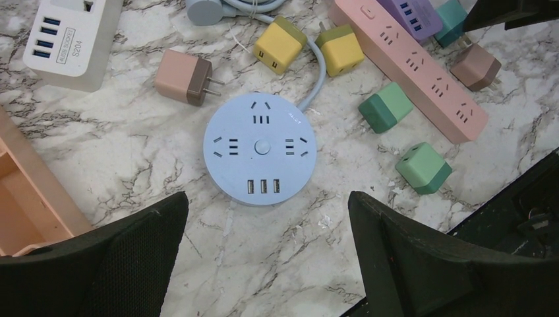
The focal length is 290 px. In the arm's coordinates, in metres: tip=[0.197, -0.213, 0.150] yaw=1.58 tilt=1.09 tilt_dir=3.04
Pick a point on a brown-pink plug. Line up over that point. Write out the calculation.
Brown-pink plug: pixel (184, 78)
Going straight down, the gripper lands at: (242, 208)
Gap right in the image ≈ -0.059 m
Gap up in the image ≈ 0.118 m
Image right, in the arm's axes = (cos(yaw), sin(yaw)) = (cos(1.58), sin(1.58)) = (-0.009, 1.000)
Image up, in the arm's axes = (-sin(yaw), cos(yaw)) = (-1.000, -0.009)
Move = gap right * image right + gap up * image up = -0.059 * (-0.009, 1.000) + 0.118 * (-1.000, -0.009) = (-0.117, -0.060) m
New position = tip + move = (0.197, -0.213) + (-0.117, -0.060) = (0.080, -0.273) m
Length of the move = sqrt((-0.117)^2 + (-0.060)^2) = 0.131 m
Lined up already (within 0.02 m)? 0.131 >= 0.02, so no
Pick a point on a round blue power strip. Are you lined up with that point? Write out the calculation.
Round blue power strip: pixel (260, 148)
Going straight down, the gripper lands at: (242, 208)
Gap right in the image ≈ 0.012 m
Gap up in the image ≈ 0.054 m
Image right, in the arm's axes = (cos(yaw), sin(yaw)) = (cos(1.58), sin(1.58)) = (-0.009, 1.000)
Image up, in the arm's axes = (-sin(yaw), cos(yaw)) = (-1.000, -0.009)
Move = gap right * image right + gap up * image up = 0.012 * (-0.009, 1.000) + 0.054 * (-1.000, -0.009) = (-0.054, 0.012) m
New position = tip + move = (0.197, -0.213) + (-0.054, 0.012) = (0.143, -0.201) m
Length of the move = sqrt((-0.054)^2 + 0.012^2) = 0.055 m
Lined up (within 0.02 m)? 0.055 >= 0.02, so no
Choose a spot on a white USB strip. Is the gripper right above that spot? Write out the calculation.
White USB strip: pixel (72, 39)
Going straight down, the gripper lands at: (242, 208)
Gap right in the image ≈ -0.154 m
Gap up in the image ≈ 0.140 m
Image right, in the arm's axes = (cos(yaw), sin(yaw)) = (cos(1.58), sin(1.58)) = (-0.009, 1.000)
Image up, in the arm's axes = (-sin(yaw), cos(yaw)) = (-1.000, -0.009)
Move = gap right * image right + gap up * image up = -0.154 * (-0.009, 1.000) + 0.140 * (-1.000, -0.009) = (-0.139, -0.155) m
New position = tip + move = (0.197, -0.213) + (-0.139, -0.155) = (0.058, -0.368) m
Length of the move = sqrt((-0.139)^2 + (-0.155)^2) = 0.208 m
Lined up (within 0.02 m)? 0.208 >= 0.02, so no
